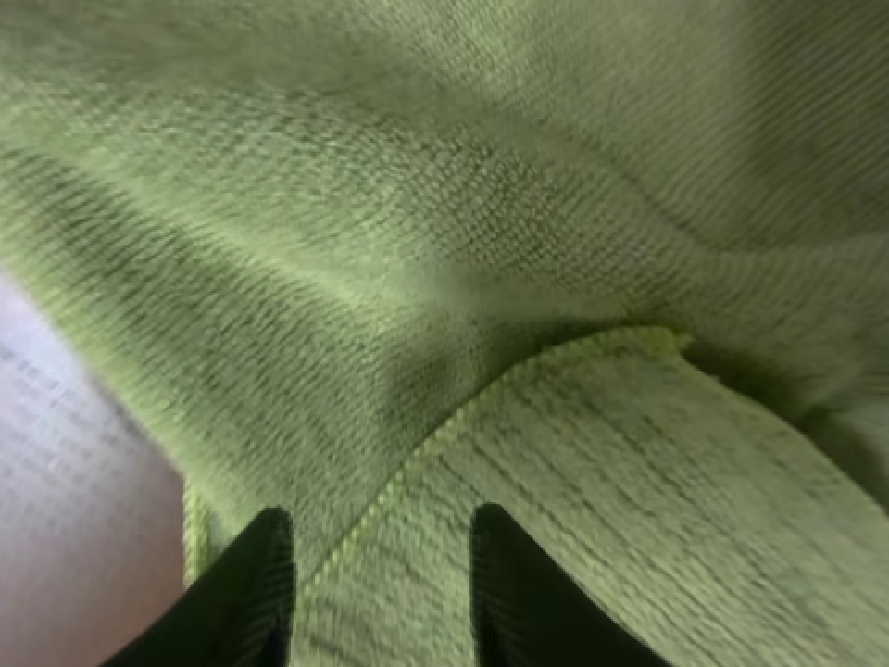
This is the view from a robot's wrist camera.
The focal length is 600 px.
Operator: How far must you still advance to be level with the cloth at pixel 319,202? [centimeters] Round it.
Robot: 3
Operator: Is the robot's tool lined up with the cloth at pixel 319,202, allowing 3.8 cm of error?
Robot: no
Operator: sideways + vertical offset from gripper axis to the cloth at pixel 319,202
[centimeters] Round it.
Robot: 1 to the left, 5 up
